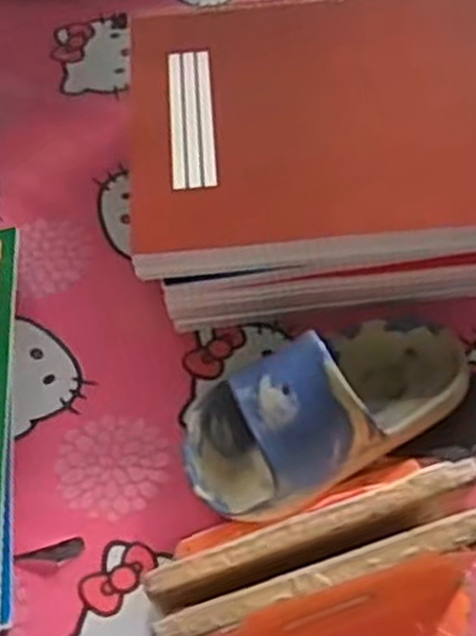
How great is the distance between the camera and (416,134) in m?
0.531

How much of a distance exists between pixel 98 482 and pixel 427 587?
196mm

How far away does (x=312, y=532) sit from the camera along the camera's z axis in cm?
39.1

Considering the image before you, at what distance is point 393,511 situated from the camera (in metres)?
0.392

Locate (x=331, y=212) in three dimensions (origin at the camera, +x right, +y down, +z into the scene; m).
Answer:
(0.055, -0.063, 0.510)

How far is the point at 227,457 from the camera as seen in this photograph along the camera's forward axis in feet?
1.662

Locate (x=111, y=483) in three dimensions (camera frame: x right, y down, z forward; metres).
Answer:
(-0.075, 0.098, 0.516)

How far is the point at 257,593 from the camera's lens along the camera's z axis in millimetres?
377

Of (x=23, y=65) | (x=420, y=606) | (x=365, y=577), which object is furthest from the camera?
(x=23, y=65)

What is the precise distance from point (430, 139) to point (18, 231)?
284mm

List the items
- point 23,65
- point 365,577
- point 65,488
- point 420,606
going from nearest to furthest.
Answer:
point 365,577 → point 420,606 → point 65,488 → point 23,65

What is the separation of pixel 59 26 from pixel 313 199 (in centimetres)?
31.1

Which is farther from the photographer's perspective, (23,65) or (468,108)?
(23,65)

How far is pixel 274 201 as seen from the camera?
0.516 metres

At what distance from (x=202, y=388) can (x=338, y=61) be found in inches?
9.06

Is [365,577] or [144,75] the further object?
[144,75]

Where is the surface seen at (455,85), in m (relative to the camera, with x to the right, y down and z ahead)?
(0.139, -0.149, 0.543)

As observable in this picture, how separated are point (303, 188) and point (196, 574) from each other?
24.1 cm

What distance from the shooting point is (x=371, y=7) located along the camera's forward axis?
0.570m

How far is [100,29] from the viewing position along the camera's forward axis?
690 millimetres

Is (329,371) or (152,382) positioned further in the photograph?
(152,382)

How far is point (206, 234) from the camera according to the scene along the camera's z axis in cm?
50.8

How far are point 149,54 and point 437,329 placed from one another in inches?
10.27
